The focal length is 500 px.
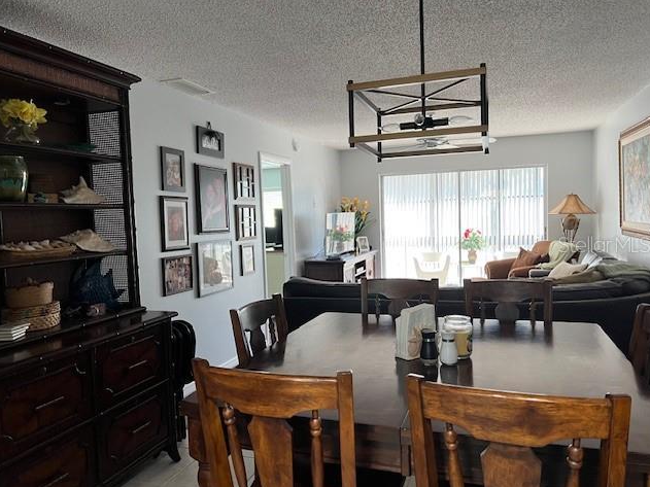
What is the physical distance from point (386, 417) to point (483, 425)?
0.38 m

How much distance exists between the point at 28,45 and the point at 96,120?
75 centimetres

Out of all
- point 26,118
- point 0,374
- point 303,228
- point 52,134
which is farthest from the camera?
point 303,228

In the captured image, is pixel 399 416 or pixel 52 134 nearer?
pixel 399 416

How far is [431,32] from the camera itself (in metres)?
2.74

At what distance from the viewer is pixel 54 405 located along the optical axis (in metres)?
2.10

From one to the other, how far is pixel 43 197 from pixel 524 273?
512 cm

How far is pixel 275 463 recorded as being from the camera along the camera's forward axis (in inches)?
47.6

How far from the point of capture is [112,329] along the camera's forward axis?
8.06 feet

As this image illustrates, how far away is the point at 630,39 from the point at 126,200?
3090 mm

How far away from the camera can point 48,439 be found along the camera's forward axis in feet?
6.81

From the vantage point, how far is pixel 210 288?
13.9 feet

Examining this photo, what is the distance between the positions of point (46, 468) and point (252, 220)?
3.18 m

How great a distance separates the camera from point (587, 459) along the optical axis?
1.15m

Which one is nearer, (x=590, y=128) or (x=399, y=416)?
(x=399, y=416)

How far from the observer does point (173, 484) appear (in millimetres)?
2615

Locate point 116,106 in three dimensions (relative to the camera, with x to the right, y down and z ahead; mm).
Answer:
(-1138, -749, 2740)

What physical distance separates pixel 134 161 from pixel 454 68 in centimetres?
229

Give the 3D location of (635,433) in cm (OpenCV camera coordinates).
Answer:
(75, 46, 120)

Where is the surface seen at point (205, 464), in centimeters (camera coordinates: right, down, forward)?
(-35, 66, 149)

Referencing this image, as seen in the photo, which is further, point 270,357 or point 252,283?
point 252,283

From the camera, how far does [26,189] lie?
2.37m

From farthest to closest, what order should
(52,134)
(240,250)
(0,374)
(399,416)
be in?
(240,250) > (52,134) > (0,374) > (399,416)
